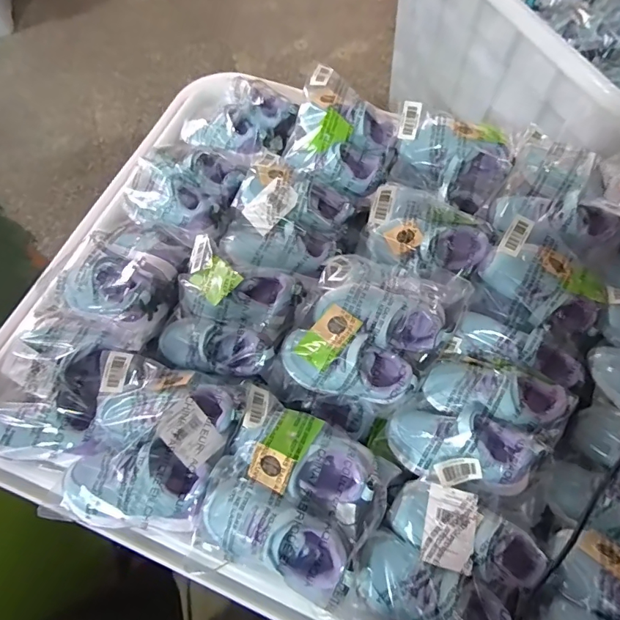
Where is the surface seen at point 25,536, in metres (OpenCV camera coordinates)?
(-0.448, 0.355, 0.669)

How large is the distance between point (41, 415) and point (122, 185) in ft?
1.264

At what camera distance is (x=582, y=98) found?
2.774 feet

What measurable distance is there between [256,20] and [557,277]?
239.2 cm

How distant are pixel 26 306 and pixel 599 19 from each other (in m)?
1.231

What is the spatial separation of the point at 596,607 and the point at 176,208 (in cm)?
66.9

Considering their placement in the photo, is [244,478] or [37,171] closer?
[244,478]

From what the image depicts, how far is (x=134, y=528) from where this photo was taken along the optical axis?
1.508ft

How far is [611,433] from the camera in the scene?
508 millimetres

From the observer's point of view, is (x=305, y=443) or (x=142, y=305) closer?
(x=305, y=443)

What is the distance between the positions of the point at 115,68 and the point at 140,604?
84.29 inches

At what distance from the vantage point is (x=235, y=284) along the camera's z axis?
0.529 metres

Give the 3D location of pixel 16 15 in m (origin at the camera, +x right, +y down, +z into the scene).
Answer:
(-1.441, -1.444, 2.088)

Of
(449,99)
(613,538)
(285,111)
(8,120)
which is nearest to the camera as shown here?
(613,538)

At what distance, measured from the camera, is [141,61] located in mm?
1933

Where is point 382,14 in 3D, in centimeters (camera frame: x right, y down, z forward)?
(35.5, -144.0, 207.1)

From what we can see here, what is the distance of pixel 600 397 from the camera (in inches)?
20.75

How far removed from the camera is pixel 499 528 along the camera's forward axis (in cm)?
42.8

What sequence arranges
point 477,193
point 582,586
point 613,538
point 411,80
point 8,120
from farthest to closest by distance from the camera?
1. point 8,120
2. point 411,80
3. point 477,193
4. point 613,538
5. point 582,586

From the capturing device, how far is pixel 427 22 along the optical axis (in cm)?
125.3

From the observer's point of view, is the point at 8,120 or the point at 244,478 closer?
the point at 244,478

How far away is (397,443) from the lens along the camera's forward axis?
1.661ft

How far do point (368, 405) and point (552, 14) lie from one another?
0.989 metres
